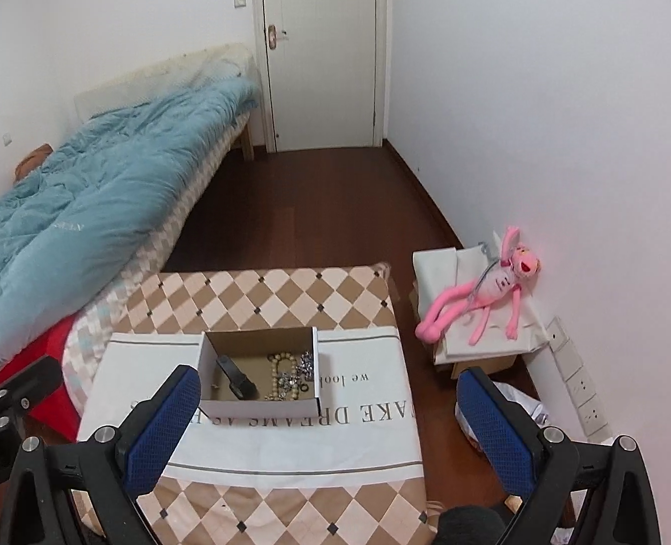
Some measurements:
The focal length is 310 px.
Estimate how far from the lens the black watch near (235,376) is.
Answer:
41.8cm
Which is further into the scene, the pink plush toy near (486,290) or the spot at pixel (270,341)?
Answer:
the pink plush toy near (486,290)
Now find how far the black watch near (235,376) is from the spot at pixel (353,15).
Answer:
232.8cm
